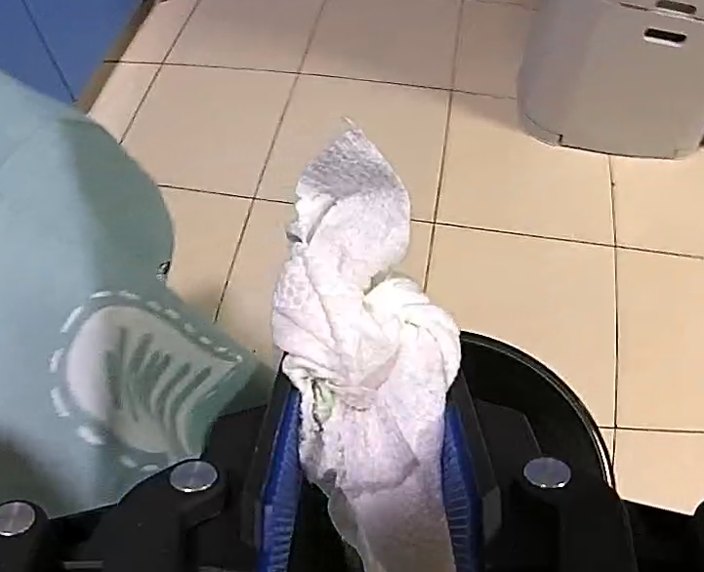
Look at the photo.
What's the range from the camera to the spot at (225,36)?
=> 46.1 inches.
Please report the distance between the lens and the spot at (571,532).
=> 2.6 inches.
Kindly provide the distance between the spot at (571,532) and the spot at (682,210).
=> 40.5 inches.
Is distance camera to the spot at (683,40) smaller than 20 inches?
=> Nope.
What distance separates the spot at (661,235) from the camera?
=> 35.7 inches.
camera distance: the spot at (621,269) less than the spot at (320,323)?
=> Nope.
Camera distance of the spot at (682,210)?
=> 36.4 inches.
